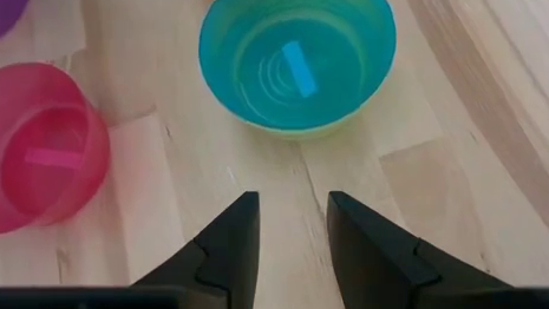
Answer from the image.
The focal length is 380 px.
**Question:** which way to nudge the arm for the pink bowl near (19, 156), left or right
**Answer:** Left.

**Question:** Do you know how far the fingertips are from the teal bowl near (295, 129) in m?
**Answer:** Approximately 0.113 metres.

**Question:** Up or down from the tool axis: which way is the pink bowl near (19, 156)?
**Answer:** Down.

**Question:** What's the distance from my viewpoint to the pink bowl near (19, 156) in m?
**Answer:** Approximately 0.290 metres.

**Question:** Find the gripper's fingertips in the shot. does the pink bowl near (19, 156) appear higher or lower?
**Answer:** Higher.

